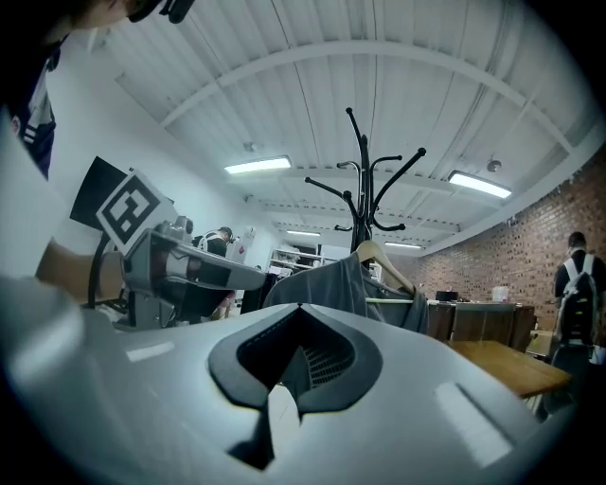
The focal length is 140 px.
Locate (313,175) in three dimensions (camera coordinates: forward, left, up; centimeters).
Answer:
(230.2, -20.4, 105.4)

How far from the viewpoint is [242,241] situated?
3.526 m

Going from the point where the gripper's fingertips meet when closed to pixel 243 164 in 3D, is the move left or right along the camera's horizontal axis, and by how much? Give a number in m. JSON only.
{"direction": "left", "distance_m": 0.844}

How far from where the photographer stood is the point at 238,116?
1493 mm

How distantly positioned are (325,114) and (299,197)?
212.5 centimetres

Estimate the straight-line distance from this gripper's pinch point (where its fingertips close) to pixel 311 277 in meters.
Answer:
0.136

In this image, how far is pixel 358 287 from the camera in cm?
25.4

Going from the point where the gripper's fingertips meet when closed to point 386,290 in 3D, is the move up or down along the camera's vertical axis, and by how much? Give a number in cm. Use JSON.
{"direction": "down", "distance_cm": 7.8}

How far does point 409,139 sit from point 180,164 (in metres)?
3.568

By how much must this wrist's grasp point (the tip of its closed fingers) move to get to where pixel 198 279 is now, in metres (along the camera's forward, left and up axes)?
(0.008, 0.091, 0.013)

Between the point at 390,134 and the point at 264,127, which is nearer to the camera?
the point at 390,134

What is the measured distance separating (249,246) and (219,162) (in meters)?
2.314

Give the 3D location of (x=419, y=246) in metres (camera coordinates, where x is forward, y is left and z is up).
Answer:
(3.733, -3.715, -0.283)

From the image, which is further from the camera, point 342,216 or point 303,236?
point 303,236

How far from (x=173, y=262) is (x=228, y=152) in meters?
2.899

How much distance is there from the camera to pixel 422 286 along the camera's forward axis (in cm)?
384.0

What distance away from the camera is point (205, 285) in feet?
0.386

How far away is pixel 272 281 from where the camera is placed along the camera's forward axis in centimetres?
269.2

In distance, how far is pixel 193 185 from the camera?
7.450ft

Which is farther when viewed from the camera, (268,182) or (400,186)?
(268,182)

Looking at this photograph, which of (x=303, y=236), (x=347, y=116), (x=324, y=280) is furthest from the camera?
(x=303, y=236)

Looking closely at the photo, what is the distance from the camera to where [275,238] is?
473.7cm

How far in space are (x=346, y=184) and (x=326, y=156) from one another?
739 mm

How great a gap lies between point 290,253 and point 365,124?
3.943 m

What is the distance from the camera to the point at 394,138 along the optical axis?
4.520 ft

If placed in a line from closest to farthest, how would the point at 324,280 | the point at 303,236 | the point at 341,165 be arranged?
the point at 324,280 < the point at 341,165 < the point at 303,236

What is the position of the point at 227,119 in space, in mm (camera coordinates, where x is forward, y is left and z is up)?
(1531, 1043, 1662)
